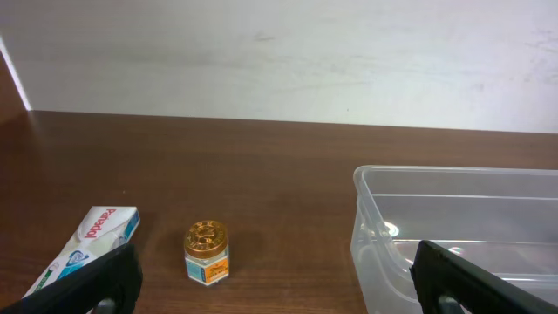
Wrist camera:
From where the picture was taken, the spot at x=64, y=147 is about 49cm away.
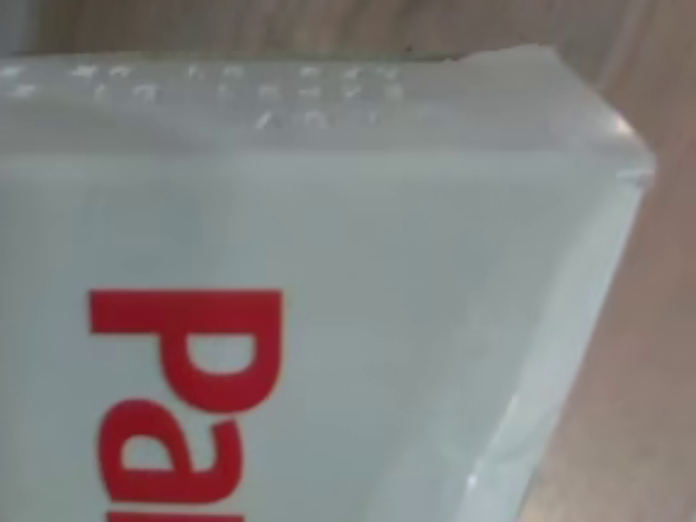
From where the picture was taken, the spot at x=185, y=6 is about 15cm away.
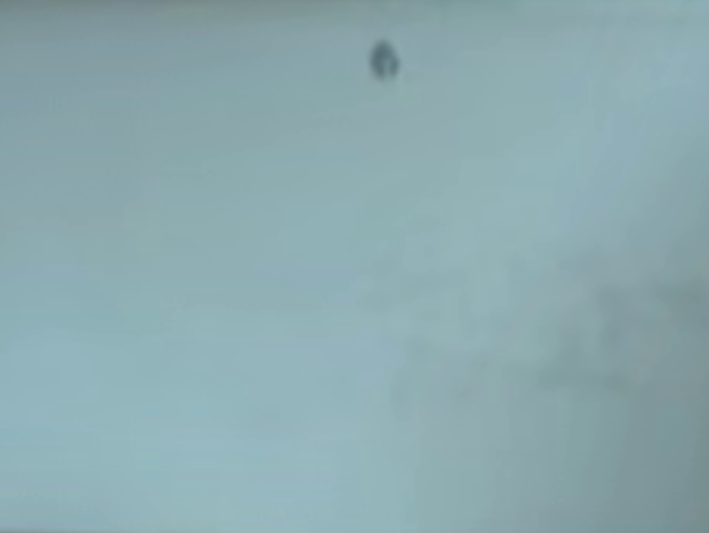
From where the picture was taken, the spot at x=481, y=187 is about 64cm away.
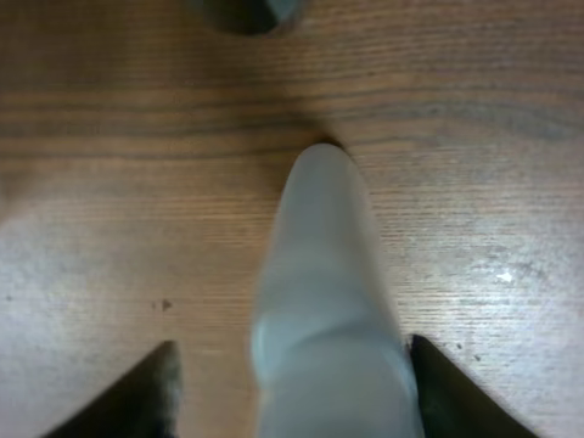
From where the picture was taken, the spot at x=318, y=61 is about 14cm away.
